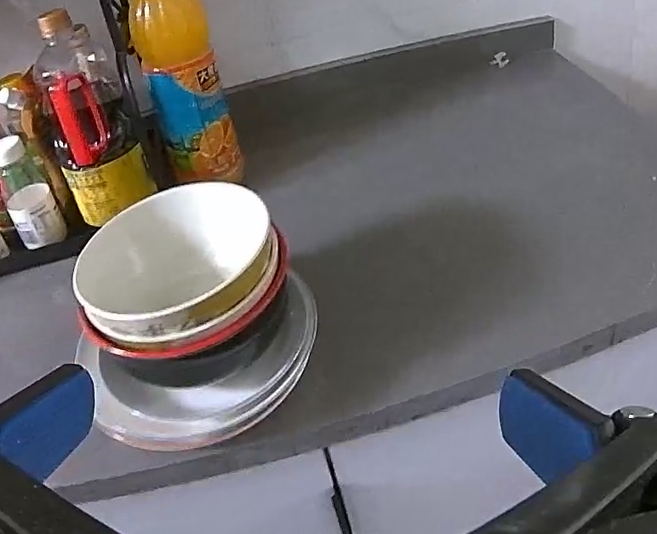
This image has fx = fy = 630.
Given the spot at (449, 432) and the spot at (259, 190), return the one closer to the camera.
spot at (449, 432)

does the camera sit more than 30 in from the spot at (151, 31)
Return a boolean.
False

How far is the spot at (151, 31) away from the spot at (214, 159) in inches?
6.5

